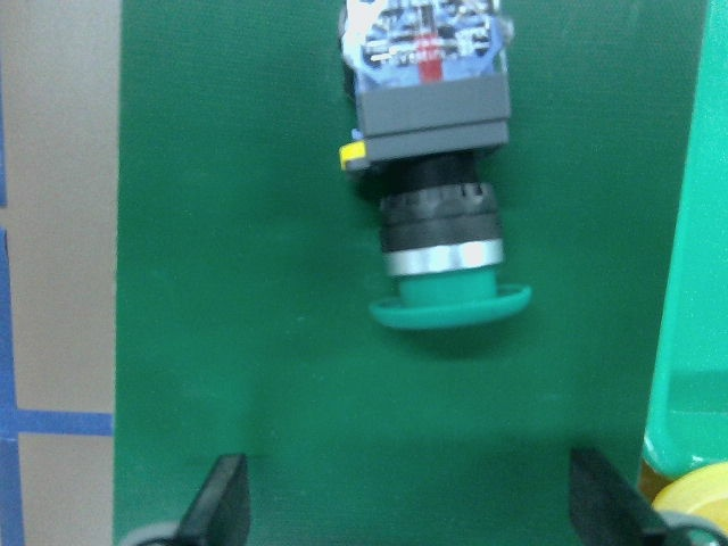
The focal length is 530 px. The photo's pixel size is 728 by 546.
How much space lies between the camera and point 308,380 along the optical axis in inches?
5.71

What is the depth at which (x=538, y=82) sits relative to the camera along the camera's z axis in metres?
0.14

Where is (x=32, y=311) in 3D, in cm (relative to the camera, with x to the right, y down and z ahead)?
(-13.6, 1.6, 21.5)

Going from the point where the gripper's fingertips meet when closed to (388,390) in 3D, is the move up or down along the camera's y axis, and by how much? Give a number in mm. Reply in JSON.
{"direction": "up", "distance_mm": 25}

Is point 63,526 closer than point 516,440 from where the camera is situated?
No

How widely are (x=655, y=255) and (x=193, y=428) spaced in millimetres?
134

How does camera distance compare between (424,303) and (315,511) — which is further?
(315,511)

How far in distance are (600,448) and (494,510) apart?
0.04 meters

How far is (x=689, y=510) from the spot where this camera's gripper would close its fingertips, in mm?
122

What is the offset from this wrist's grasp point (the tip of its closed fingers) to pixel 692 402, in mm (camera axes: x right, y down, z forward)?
(125, -3, 62)

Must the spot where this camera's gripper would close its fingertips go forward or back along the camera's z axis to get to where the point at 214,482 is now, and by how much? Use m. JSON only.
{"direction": "back", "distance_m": 0.031}

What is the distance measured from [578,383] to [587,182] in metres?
0.06

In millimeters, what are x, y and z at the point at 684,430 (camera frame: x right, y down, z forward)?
(129, 64, 214)

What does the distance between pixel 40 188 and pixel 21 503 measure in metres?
0.14

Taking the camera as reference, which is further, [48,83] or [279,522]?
[48,83]

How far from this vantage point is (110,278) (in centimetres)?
21.4

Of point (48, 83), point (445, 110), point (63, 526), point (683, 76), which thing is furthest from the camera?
point (63, 526)

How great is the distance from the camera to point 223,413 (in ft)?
0.48

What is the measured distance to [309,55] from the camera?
134 millimetres

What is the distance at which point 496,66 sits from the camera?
12.0 centimetres

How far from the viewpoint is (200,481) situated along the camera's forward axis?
14.8cm

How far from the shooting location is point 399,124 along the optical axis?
0.376 feet

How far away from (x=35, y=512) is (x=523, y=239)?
0.23 m

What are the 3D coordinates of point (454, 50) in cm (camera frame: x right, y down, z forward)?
(1.9, -4.9, 11.5)

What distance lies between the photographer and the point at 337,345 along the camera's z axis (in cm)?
14.4

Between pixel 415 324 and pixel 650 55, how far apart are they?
0.304ft

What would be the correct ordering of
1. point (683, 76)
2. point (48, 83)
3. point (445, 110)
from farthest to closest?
1. point (48, 83)
2. point (683, 76)
3. point (445, 110)
